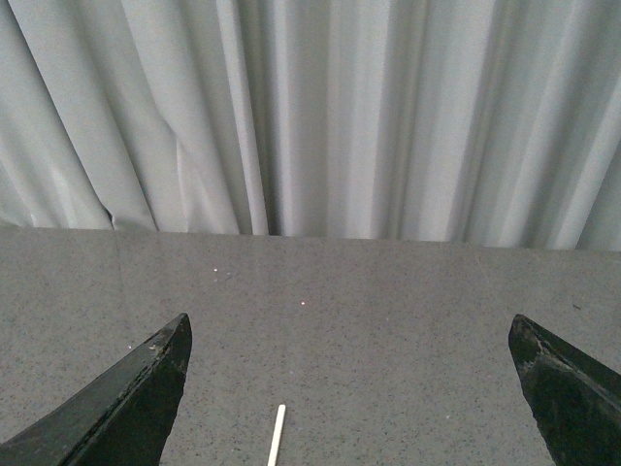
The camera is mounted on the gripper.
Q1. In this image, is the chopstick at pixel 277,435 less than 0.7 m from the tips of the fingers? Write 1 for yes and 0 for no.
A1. 1

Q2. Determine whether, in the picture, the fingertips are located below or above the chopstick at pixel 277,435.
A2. above

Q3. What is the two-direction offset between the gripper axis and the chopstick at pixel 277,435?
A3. 0.041 m to the left, then 0.279 m down

